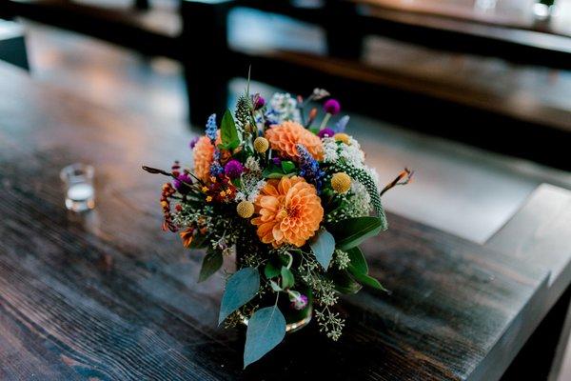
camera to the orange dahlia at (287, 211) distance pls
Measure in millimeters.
1050mm

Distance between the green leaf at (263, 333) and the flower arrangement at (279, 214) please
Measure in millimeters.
138mm

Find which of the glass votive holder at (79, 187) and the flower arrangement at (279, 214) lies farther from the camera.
The glass votive holder

